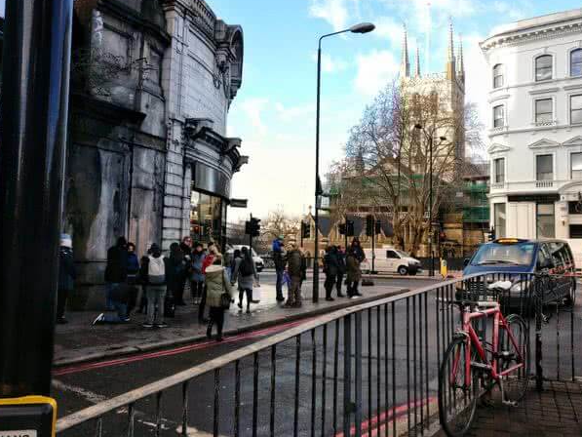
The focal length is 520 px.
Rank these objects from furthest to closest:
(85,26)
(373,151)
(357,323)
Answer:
(373,151) > (85,26) > (357,323)

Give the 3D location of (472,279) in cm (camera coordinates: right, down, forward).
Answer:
(208, 70, 604)

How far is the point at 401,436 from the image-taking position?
14.5ft

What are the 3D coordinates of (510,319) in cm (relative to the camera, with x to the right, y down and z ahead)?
(240, 110, 578)

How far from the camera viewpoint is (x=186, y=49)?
18.1m

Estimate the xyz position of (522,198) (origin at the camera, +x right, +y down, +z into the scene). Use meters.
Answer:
(18.25, -1.59, 41.57)

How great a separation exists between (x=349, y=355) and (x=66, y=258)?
9.60 metres

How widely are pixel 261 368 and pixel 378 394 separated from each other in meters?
3.96

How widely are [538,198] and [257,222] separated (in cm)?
2794

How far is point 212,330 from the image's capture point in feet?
35.2

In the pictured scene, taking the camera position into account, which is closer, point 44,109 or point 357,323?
point 44,109

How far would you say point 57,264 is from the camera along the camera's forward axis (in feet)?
5.56

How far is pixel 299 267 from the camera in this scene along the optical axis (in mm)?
15391

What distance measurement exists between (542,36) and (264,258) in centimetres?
3048

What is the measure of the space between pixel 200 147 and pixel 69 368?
1239 cm

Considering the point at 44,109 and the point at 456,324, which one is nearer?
the point at 44,109

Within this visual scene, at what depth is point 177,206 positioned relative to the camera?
17.4 m

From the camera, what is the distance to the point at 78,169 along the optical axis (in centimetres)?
1377

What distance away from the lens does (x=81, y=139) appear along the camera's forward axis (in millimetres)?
13728

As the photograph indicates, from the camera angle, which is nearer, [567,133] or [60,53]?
[60,53]

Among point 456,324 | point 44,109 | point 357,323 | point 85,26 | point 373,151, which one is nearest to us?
point 44,109

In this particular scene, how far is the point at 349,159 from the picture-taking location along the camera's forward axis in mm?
47847

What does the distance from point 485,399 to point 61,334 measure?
25.9ft
